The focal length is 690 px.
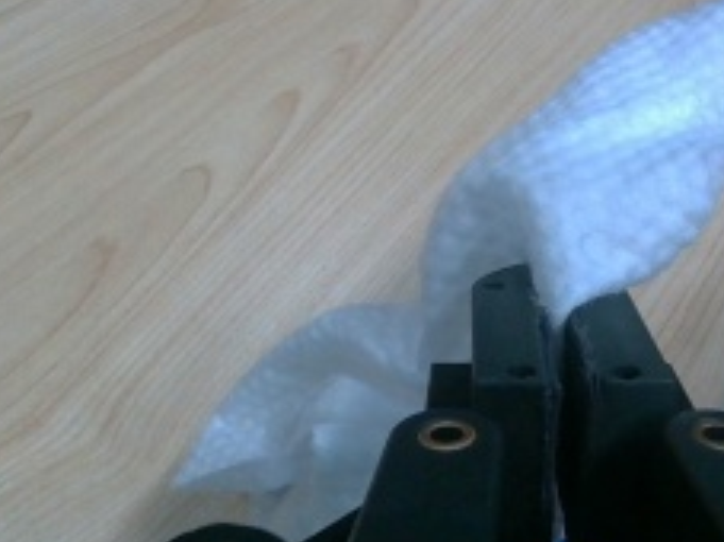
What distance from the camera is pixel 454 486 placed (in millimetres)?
62

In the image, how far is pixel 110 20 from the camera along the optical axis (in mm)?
297

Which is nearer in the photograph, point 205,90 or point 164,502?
point 164,502

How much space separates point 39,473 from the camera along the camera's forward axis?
19.2 centimetres

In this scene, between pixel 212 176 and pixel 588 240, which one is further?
pixel 212 176

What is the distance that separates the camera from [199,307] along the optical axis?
22.2 cm

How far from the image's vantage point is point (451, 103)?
0.277 metres

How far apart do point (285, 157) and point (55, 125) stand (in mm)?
79

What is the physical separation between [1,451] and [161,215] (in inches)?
3.33

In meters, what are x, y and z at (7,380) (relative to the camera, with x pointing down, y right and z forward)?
(0.031, -0.096, 0.207)

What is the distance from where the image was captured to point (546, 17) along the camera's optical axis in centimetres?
31.2

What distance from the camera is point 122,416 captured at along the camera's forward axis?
0.661ft

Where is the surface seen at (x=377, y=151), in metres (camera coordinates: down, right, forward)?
(-0.044, 0.007, 0.261)

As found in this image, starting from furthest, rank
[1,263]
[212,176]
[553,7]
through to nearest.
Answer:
[553,7], [212,176], [1,263]

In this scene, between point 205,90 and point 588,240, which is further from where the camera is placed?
point 205,90

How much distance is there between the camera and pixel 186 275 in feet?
0.749

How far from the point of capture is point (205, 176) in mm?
252

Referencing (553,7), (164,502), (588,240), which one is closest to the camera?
(588,240)

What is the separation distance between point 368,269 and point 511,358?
151mm

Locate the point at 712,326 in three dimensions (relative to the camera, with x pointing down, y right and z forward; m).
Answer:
(0.019, 0.119, 0.219)

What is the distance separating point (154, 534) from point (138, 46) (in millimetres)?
189

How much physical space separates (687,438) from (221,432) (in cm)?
14.0
